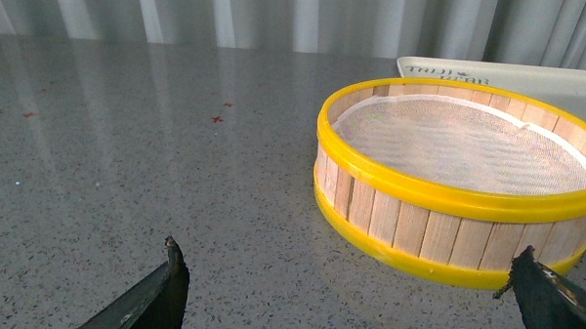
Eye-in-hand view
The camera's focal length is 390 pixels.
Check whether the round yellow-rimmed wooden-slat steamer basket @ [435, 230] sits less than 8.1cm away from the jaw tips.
No.
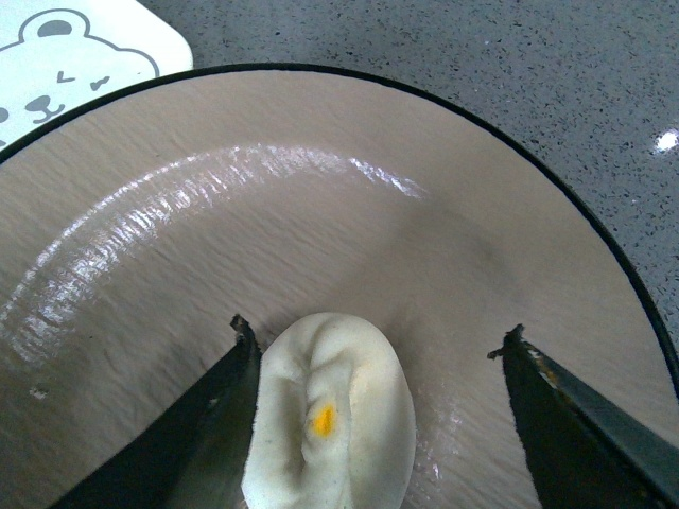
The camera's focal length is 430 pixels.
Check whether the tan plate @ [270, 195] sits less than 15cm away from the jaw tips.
Yes.
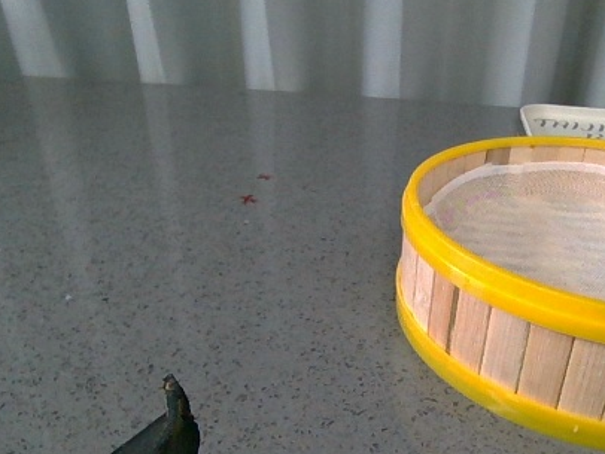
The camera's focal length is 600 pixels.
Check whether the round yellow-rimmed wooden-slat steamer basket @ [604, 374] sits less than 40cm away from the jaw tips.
Yes.
